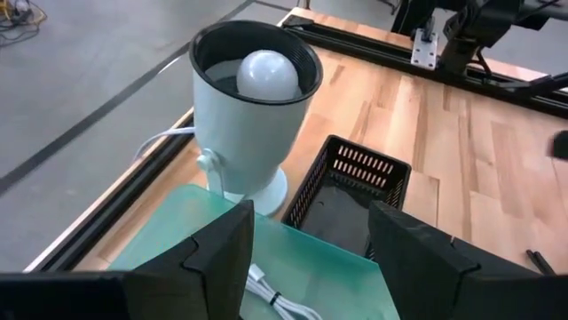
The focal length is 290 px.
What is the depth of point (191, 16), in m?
2.442
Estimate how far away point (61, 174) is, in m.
1.336
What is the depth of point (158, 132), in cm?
155.8
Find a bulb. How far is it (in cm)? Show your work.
Location: (267, 76)
Opposite edges: (237, 75), (296, 75)
Size in the image = 296 - 237 = 59 px
Physical size ≈ 5.2 cm
Distance from the camera = focal length · physical size / size in the image = 290 · 5.2 / 59 = 25.6 cm
